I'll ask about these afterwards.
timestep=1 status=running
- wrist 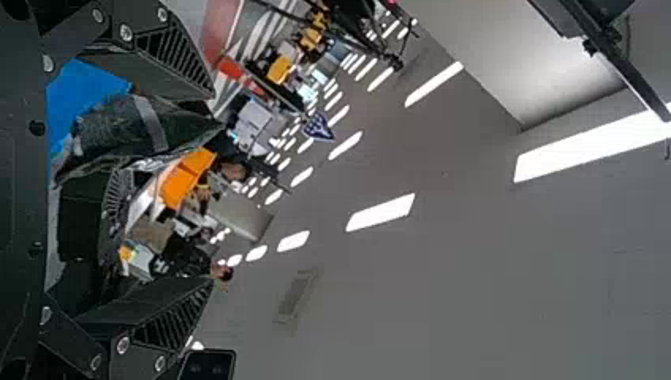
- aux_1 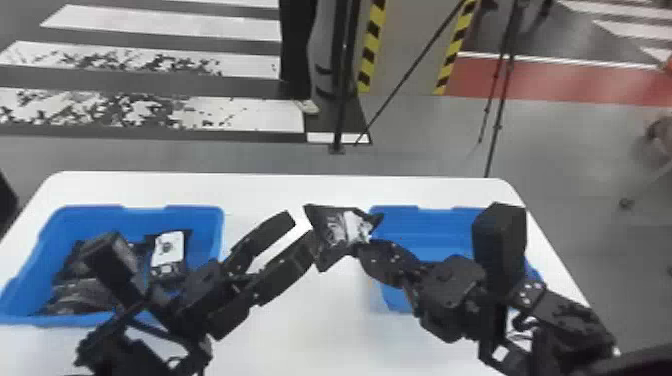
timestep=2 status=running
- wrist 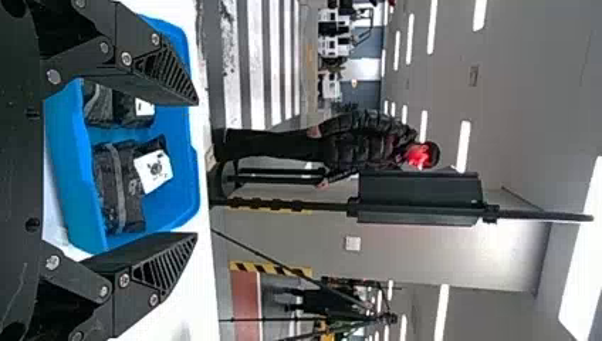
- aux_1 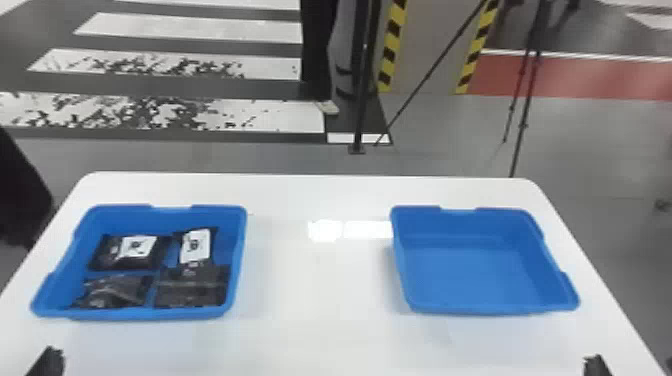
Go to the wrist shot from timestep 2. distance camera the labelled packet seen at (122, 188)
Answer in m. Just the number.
0.43
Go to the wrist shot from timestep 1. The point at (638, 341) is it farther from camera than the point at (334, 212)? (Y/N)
N
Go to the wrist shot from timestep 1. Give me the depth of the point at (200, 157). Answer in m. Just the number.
2.31
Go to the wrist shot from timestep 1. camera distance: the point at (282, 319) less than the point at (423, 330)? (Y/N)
N
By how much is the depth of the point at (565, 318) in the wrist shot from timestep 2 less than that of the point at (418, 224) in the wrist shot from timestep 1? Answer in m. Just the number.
0.97
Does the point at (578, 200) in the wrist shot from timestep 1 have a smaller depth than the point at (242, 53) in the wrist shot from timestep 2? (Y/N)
Y
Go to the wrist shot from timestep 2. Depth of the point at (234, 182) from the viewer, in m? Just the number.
2.96
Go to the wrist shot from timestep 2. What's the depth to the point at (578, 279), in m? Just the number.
2.06
